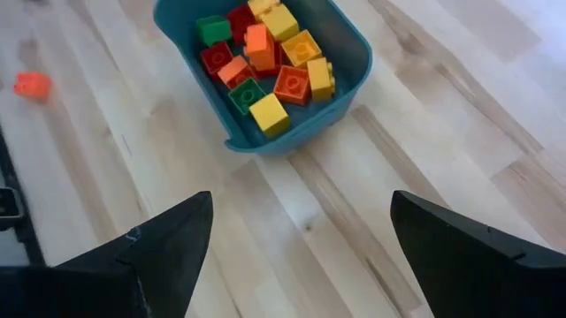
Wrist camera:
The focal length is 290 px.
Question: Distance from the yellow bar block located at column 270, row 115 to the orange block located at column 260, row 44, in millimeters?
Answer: I'd say 69 millimeters.

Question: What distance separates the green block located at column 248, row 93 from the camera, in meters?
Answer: It's roughly 0.310 meters from the lens.

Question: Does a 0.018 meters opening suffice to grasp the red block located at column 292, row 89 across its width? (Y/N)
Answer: N

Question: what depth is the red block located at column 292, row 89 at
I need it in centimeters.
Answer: Maybe 29.9 centimeters.

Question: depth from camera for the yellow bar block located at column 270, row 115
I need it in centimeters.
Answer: Looks like 28.7 centimeters.

